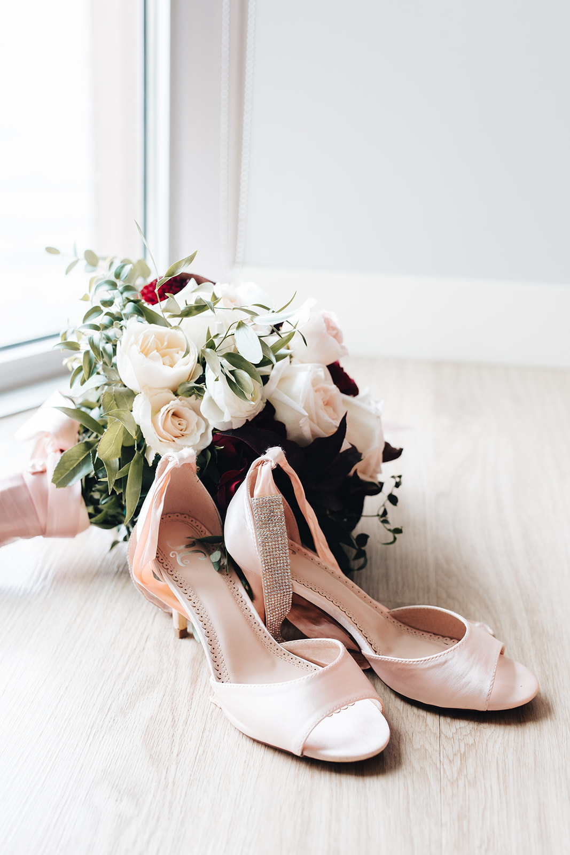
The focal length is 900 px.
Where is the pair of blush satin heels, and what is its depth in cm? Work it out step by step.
Position in the image: (282, 595)
Opposite edges: (138, 520), (508, 708)
Size in pixels = √((508 - 138)² + (708 - 520)²) = 415 px
Actual size ≈ 25.9 cm
Distance = focal length × actual size / size in pixels = 900 × 25.9 / 415 = 56.2 cm
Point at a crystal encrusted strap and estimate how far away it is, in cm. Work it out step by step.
Position in the image: (273, 561)
Opposite edges: (268, 496), (280, 639)
Size in pixels = √((280 - 268)² + (639 - 496)²) = 144 px
Actual size ≈ 9.0 cm
Distance = focal length × actual size / size in pixels = 900 × 9.0 / 144 = 56.2 cm
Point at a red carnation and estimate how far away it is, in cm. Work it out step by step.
Position in the image: (169, 287)
Opposite edges: (141, 296), (204, 276)
Size in pixels = √((204 - 141)² + (296 - 276)²) = 66 px
Actual size ≈ 4.6 cm
Distance = focal length × actual size / size in pixels = 900 × 4.6 / 66 = 62.7 cm
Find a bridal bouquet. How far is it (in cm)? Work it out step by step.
Position in the image: (216, 398)
Opposite edges: (62, 337), (398, 478)
Size in pixels = √((398 - 62)² + (478 - 337)²) = 364 px
Actual size ≈ 24.5 cm
Distance = focal length × actual size / size in pixels = 900 × 24.5 / 364 = 60.6 cm
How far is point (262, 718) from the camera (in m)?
0.510
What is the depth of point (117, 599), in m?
0.639
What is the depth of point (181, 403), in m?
0.579
